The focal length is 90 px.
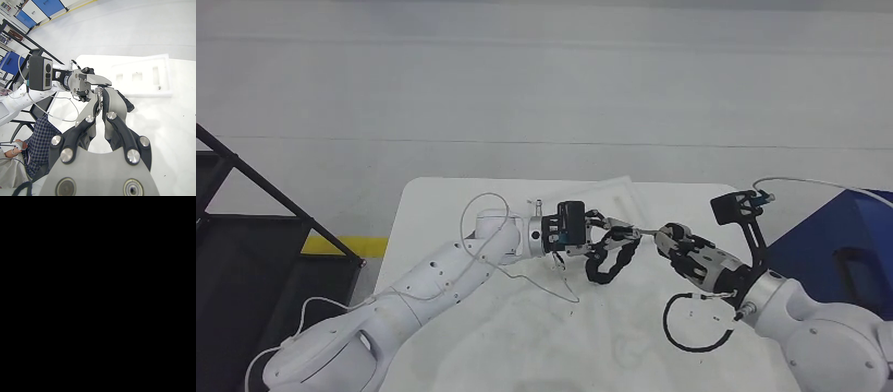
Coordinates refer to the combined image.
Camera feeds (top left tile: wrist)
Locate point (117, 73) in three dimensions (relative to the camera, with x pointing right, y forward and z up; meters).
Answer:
(0.109, 0.486, 0.137)

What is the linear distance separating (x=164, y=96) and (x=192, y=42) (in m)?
1.11

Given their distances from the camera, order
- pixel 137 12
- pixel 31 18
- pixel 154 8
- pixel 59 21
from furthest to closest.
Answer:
pixel 31 18, pixel 59 21, pixel 137 12, pixel 154 8

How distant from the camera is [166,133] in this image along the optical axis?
328mm

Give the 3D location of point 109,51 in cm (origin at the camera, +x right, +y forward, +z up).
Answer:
(17.8, 134.3, 73.9)

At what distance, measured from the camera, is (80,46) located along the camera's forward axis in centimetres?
177.6

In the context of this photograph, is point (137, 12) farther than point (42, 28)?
No

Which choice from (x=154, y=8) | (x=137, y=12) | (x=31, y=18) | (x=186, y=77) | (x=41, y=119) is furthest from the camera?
(x=31, y=18)

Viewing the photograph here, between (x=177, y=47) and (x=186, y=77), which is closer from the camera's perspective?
(x=186, y=77)

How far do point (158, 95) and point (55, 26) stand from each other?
3904 mm

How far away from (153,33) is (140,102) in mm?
1250

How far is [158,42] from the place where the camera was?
1.01 metres

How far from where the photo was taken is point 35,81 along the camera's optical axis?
178mm

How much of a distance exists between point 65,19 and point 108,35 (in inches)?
87.58

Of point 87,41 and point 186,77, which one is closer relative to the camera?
point 186,77

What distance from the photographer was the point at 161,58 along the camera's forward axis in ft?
1.26

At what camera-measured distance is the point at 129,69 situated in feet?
1.50

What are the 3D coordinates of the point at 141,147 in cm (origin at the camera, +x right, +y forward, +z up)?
(3.2, 6.3, -3.7)

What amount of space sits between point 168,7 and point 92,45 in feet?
4.43

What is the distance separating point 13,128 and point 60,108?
89.93 inches

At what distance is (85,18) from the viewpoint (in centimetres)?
207.4

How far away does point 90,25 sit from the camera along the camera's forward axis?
6.082 ft

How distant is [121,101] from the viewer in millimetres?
96
